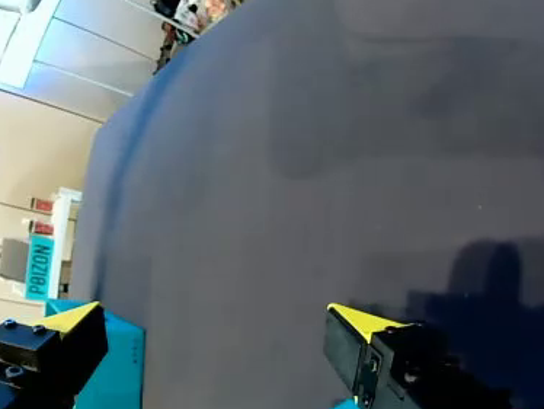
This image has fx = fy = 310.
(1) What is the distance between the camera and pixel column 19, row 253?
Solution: Depth: 54.9 in.
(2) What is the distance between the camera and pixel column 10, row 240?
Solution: Depth: 53.8 in.
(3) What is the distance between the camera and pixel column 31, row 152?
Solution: Depth: 67.4 in.
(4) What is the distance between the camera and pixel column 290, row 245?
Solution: Depth: 13.7 in.
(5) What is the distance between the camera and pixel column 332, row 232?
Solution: Depth: 12.5 in.
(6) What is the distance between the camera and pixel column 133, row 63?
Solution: Depth: 92.5 in.
